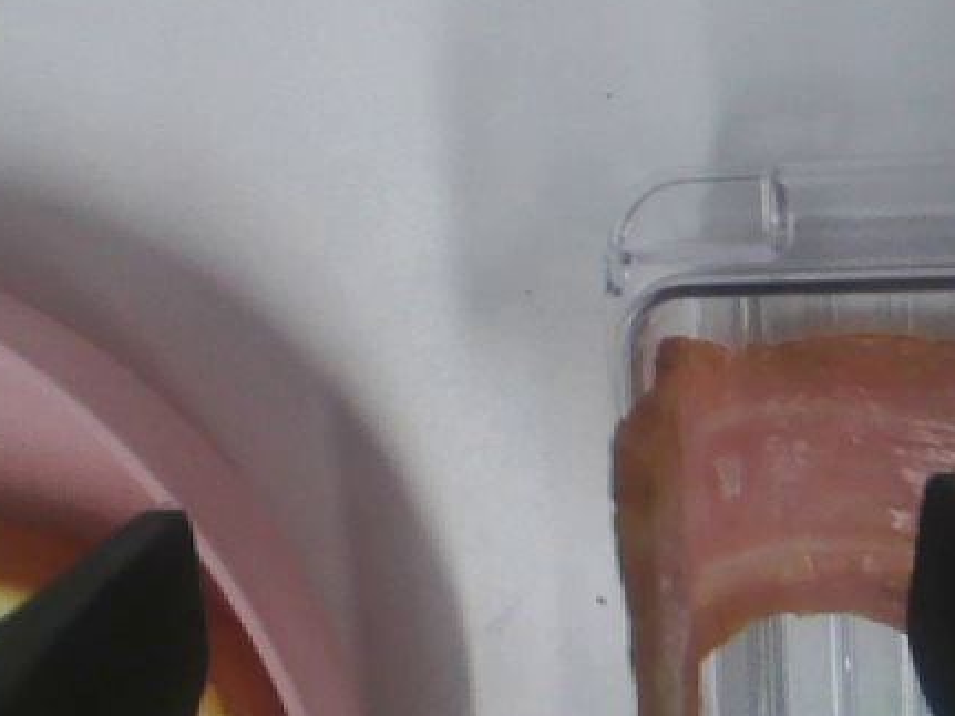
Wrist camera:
Suppose someone pokes the bacon near <774, 464> so it slides right in the picture; does it go away from the centre or toward the centre of the frame?
=> Away from the centre.
When adding a border on one side to centre the bacon near <774, 464>, which side gets the border, left or right?
=> Right.
